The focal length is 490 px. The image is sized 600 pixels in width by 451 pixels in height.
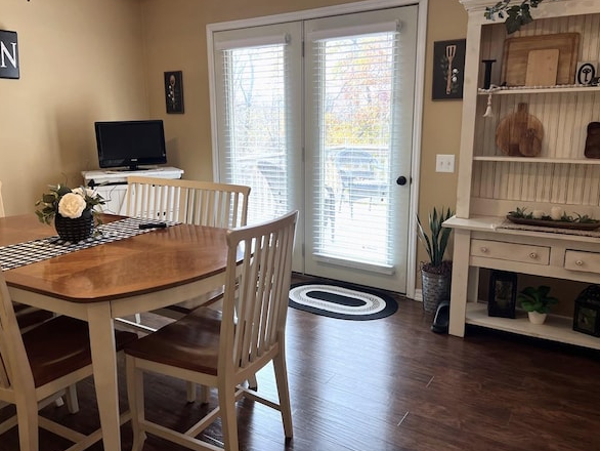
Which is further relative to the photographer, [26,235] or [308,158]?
[308,158]

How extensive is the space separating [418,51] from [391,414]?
2312 millimetres

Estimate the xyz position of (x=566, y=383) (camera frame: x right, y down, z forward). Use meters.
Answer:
(1.34, 0.80, 2.47)

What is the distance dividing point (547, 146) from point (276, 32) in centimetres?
217

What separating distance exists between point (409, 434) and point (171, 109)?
3.65m

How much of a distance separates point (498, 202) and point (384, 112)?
100 centimetres

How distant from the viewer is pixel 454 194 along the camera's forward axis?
333 centimetres

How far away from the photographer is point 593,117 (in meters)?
2.79

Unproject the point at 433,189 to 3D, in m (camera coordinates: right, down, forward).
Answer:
(0.93, -0.25, 3.40)

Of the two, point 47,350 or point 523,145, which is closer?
point 47,350

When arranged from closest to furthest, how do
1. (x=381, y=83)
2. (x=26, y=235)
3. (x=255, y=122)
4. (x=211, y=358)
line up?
(x=211, y=358), (x=26, y=235), (x=381, y=83), (x=255, y=122)

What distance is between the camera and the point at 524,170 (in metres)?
3.04

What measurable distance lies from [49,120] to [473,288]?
353 cm

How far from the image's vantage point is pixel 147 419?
2189 millimetres

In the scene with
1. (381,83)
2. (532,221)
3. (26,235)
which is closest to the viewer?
(26,235)

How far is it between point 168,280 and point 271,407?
780 mm

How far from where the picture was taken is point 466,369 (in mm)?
2623

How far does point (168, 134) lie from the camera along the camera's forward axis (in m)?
4.73

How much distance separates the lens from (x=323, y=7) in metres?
3.58

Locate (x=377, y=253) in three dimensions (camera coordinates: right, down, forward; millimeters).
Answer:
(583, 212, 3686)

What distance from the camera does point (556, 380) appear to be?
8.22 feet

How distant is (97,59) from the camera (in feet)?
14.1

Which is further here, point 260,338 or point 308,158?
point 308,158
